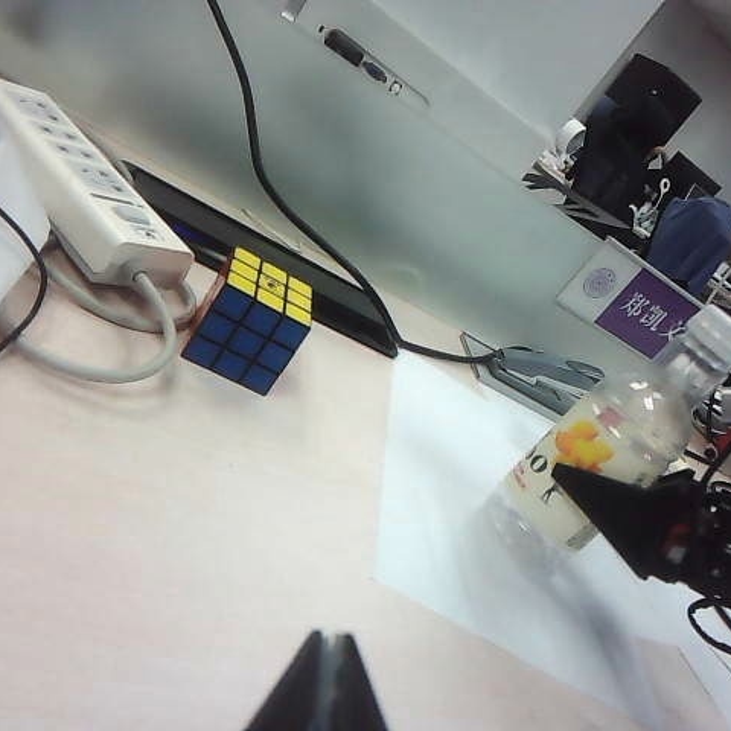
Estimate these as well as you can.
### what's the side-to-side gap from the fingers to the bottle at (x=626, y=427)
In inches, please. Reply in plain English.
Seen from the wrist camera, the bottle at (x=626, y=427) is offset from the fingertips by 6.0 in right.

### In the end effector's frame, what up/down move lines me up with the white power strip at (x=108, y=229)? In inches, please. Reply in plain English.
The gripper's vertical error to the white power strip at (x=108, y=229), expressed in its own frame, is 1.7 in down.

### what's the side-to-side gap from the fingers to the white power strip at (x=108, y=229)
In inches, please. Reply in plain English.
Seen from the wrist camera, the white power strip at (x=108, y=229) is offset from the fingertips by 6.2 in left.

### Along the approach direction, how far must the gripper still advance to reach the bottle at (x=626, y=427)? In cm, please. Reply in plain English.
The approach depth from the fingertips to the bottle at (x=626, y=427) is about 30.3 cm.

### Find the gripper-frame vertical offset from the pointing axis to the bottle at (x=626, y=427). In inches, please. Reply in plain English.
The up/down offset of the bottle at (x=626, y=427) from the tool axis, in the gripper's own frame, is 6.6 in down.

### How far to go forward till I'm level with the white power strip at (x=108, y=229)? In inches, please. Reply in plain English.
The approach depth from the fingertips to the white power strip at (x=108, y=229) is about 12.5 in.

